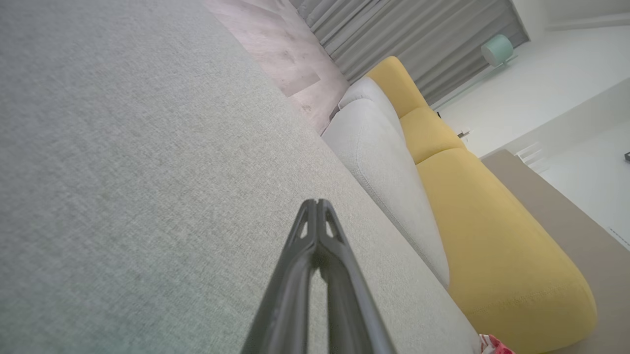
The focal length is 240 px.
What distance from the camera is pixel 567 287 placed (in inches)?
24.53

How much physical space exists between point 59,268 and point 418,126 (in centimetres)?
233.7

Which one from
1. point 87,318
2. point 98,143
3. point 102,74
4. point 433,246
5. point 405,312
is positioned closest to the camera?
point 87,318

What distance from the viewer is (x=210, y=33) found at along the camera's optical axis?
0.293 metres

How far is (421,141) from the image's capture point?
1.822 m

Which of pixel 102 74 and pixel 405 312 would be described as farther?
pixel 405 312

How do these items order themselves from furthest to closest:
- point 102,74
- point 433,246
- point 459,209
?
point 459,209 > point 433,246 > point 102,74

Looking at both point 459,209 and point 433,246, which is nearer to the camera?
point 433,246

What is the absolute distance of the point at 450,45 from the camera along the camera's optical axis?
2970 mm

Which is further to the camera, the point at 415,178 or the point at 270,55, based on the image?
the point at 270,55

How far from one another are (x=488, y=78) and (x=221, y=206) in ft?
11.665

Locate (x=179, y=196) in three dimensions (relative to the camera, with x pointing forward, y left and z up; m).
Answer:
(0.145, 0.082, -0.006)

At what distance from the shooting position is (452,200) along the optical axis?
1.139 m

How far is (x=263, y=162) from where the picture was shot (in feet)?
0.734

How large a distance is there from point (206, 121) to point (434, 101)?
3.777 m

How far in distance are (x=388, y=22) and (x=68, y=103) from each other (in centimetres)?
367.7

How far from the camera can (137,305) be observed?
106 millimetres

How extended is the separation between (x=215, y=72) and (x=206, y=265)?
200 millimetres

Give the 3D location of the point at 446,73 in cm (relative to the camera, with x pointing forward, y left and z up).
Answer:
(313.6, -174.7, 150.7)

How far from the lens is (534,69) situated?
2.170 meters

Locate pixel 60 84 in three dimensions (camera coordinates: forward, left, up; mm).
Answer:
(125, 140, 57)

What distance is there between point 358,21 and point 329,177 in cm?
349.3

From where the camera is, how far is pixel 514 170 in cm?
144.6
